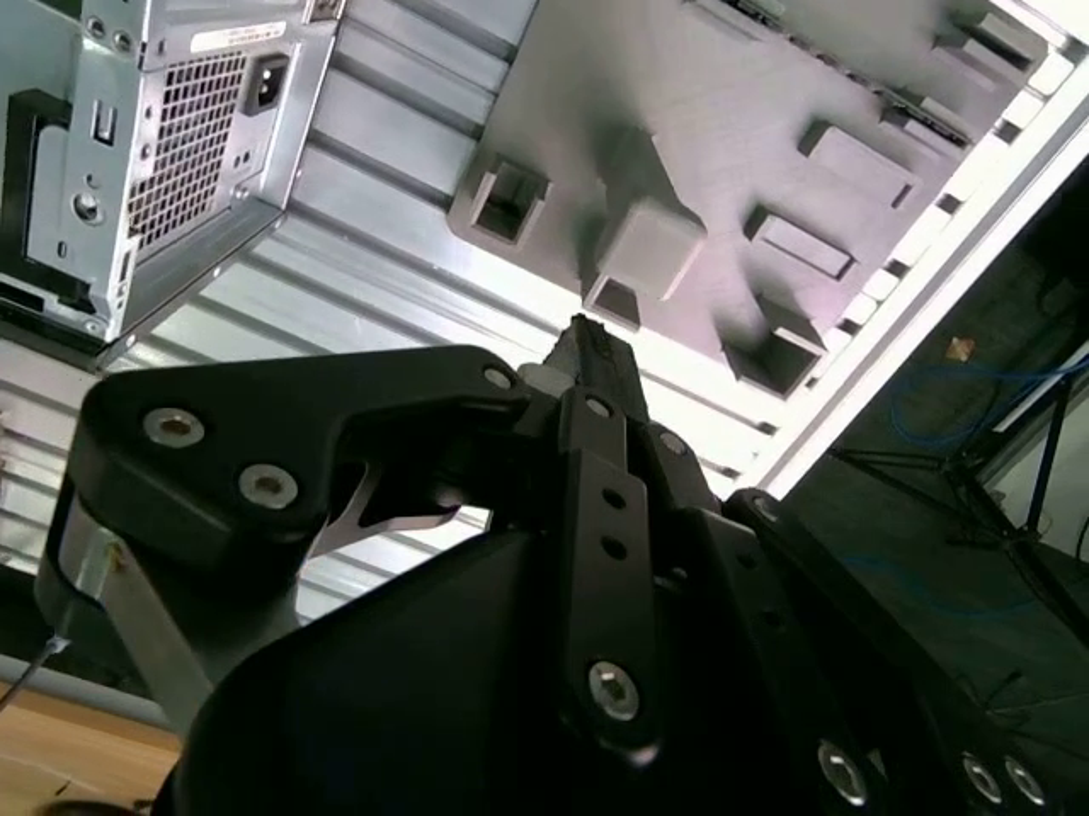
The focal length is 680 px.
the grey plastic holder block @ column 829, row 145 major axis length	2.3 in
